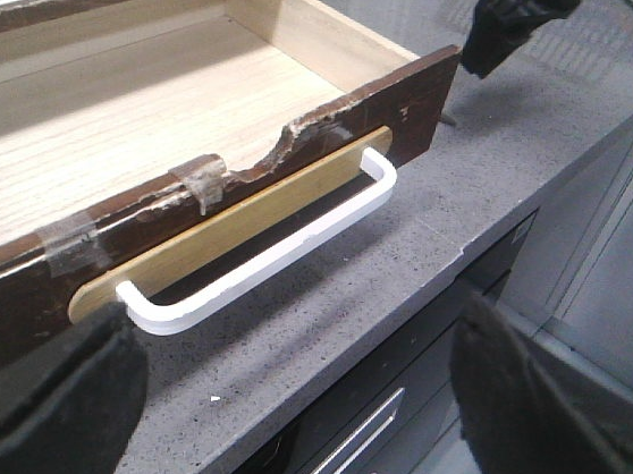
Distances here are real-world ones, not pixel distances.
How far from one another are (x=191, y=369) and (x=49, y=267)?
0.190 m

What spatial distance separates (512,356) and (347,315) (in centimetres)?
33.2

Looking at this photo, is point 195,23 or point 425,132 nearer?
point 425,132

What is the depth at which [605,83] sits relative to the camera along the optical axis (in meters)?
0.665

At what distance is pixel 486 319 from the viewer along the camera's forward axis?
99mm

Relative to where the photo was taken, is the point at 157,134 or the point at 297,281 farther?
the point at 297,281

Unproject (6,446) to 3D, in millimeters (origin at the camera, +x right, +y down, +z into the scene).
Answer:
(-37, 25, 67)

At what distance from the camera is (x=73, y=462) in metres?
0.083

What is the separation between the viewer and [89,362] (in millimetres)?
86

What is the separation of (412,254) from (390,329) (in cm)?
6.6

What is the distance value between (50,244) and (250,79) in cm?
24.5

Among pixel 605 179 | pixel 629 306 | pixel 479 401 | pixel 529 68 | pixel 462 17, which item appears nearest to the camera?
pixel 479 401

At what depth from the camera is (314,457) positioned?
0.538 metres

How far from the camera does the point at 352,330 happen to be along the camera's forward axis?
0.411 meters

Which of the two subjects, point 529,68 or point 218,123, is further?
point 529,68

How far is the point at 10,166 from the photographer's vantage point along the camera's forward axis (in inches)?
12.82

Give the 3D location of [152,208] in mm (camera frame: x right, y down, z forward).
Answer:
(-67, -12, 227)

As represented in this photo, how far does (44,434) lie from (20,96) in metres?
0.362

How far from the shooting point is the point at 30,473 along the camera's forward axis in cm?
7.2

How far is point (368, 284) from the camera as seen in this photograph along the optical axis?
441 mm

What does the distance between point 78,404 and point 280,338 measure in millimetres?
322

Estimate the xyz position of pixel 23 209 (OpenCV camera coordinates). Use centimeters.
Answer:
(-16.1, -1.5, 30.3)

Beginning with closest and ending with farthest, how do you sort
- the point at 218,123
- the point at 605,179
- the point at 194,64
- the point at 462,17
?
1. the point at 218,123
2. the point at 194,64
3. the point at 462,17
4. the point at 605,179
